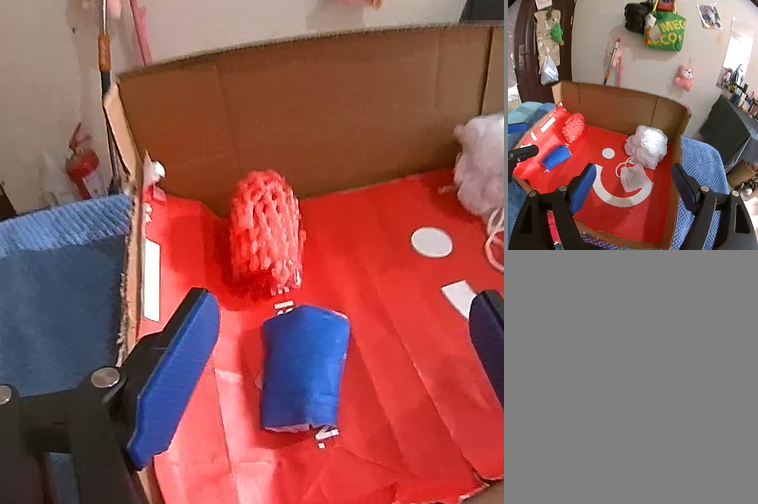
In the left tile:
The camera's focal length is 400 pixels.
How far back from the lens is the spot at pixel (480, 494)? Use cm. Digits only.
14.3

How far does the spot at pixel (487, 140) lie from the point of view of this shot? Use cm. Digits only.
25.8

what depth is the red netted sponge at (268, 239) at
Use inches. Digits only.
9.8

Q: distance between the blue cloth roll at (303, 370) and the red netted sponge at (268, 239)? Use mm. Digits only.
82

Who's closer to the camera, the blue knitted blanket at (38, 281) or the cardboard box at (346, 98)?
cardboard box

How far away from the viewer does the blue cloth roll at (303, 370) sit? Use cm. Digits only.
21.4

